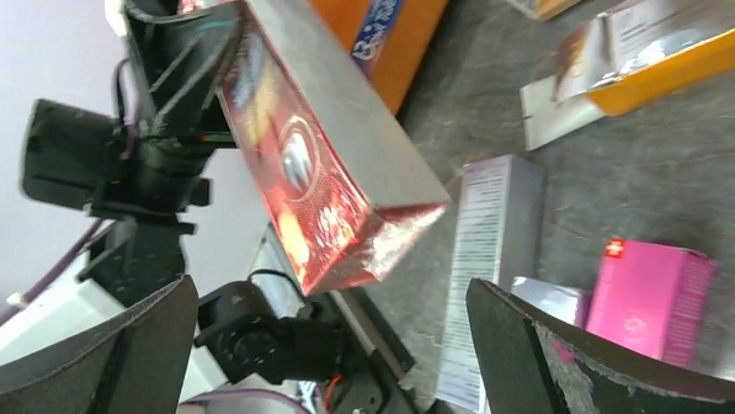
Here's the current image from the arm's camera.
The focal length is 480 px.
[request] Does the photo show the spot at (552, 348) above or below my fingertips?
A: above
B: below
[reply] B: below
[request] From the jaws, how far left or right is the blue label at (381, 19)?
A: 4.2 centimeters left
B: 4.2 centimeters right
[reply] B: 4.2 centimeters right
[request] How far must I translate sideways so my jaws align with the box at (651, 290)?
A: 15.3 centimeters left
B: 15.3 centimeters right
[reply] B: 15.3 centimeters right
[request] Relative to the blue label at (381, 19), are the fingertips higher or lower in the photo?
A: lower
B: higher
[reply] A: lower
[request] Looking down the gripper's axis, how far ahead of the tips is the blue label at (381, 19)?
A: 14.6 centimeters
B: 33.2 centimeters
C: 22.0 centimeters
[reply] B: 33.2 centimeters
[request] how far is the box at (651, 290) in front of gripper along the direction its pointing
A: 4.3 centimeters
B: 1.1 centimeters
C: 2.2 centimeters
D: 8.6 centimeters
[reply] A: 4.3 centimeters
